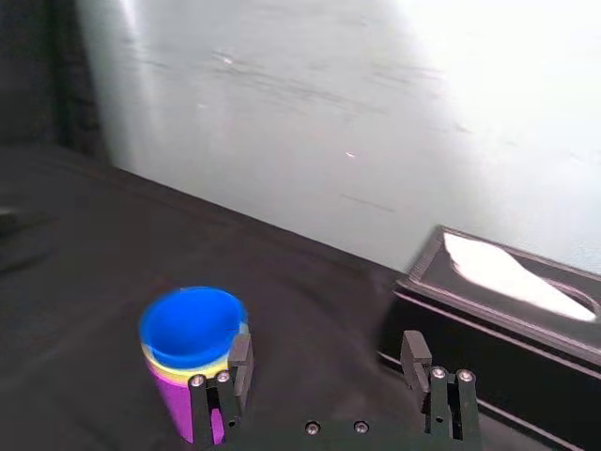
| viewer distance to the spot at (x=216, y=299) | 26.6cm |
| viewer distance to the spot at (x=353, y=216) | 79.2cm |
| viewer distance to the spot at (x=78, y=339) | 34.7cm |
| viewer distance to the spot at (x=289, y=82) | 75.0cm |
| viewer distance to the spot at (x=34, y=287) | 40.4cm |
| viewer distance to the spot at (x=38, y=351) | 33.1cm |
